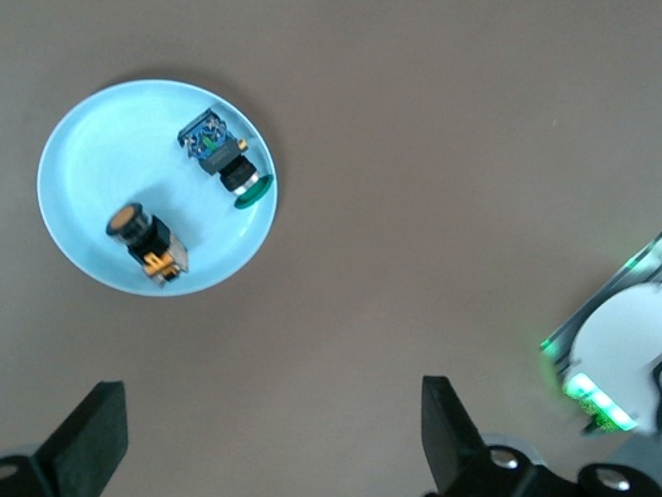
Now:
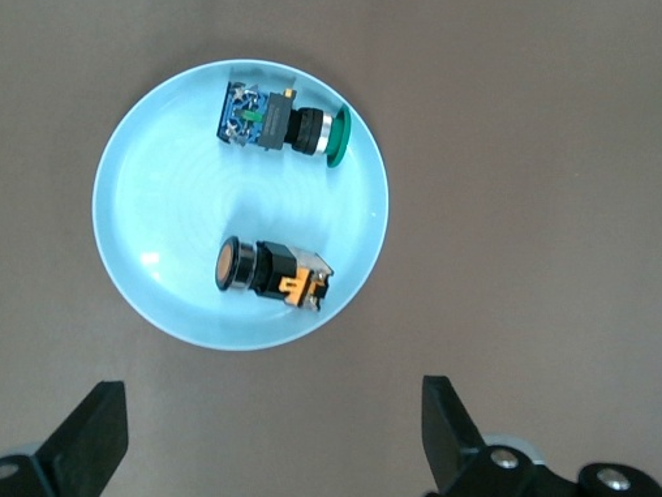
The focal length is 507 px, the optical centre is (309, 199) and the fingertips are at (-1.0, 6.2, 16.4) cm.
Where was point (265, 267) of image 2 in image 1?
[146, 239]
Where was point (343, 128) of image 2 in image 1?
[261, 189]
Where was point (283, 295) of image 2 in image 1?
[144, 263]
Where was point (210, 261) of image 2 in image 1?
[113, 207]
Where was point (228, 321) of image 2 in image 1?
[96, 250]
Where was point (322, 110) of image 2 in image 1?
[256, 168]
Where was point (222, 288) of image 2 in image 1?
[108, 233]
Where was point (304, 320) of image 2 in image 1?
[146, 284]
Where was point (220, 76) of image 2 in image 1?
[207, 100]
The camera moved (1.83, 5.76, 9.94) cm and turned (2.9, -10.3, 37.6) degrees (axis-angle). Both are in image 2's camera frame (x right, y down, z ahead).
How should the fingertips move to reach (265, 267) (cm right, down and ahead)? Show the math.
Same point in image 1: (146, 239)
Lens distortion: small
With the camera's turn undone = (146, 239) rotated by (-2.9, 10.3, -37.6) degrees = (299, 322)
Parallax in y = 322 - 267 = 55 px
Pixels from centre = 322 - 199 = 123 px
Depth = (focal length * move down - pixels from centre * move ahead) / parallax = (507 * 5.76 - 123 * 9.94) / 55 = (2920.32 - 1222.62) / 55 = 1697.7 / 55 = 30.9 cm
Right of the camera = (x - centre x) * depth / focal length = (265 - 309) * 30.9 / 507 = -2.7 cm
Down from the camera = (y - centre y) * depth / focal length = (267 - 199) * 30.9 / 507 = 4.1 cm
Offset = (right, down, depth) - fingertips = (-2.7, 4.1, 30.9) - (-1.0, 6.2, 16.4) = (-1.7, -2.1, 14.5) cm
If I closed now, would that point be between the fingertips? no
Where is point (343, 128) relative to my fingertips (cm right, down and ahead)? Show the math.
Same point in image 1: (261, 189)
Lens distortion: small
With the camera's turn undone = (261, 189) rotated by (-2.9, 10.3, -37.6) degrees = (358, 215)
Parallax in y = 215 - 128 = 87 px
Pixels from centre = 215 - 199 = 16 px
Depth = (focal length * move down - pixels from centre * move ahead) / parallax = (507 * 5.76 - 16 * 9.94) / 87 = (2920.32 - 159.04) / 87 = 2761.28 / 87 = 31.7 cm
Right of the camera = (x - centre x) * depth / focal length = (343 - 309) * 31.7 / 507 = 2.1 cm
Down from the camera = (y - centre y) * depth / focal length = (128 - 199) * 31.7 / 507 = -4.4 cm
Offset = (right, down, depth) - fingertips = (2.1, -4.4, 31.7) - (-1.0, 6.2, 16.4) = (3.1, -10.6, 15.3) cm
If I closed now, would that point be between the fingertips? no
